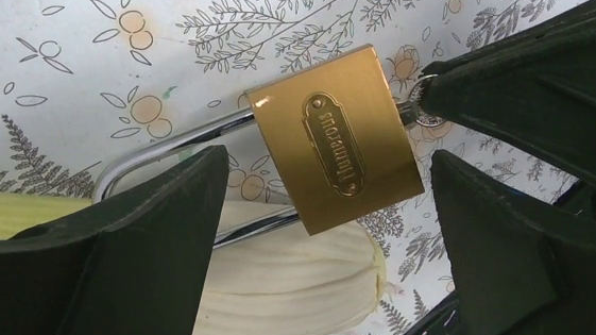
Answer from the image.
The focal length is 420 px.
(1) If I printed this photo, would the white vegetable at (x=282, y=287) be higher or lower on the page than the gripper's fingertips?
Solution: In the photo, the white vegetable at (x=282, y=287) appears lower than the gripper's fingertips.
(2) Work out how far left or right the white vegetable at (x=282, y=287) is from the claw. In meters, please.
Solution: Roughly 0.019 meters left for the white vegetable at (x=282, y=287).
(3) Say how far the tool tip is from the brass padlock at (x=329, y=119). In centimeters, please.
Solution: Distance is 1.9 centimeters.
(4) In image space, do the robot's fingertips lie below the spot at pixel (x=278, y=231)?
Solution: No.
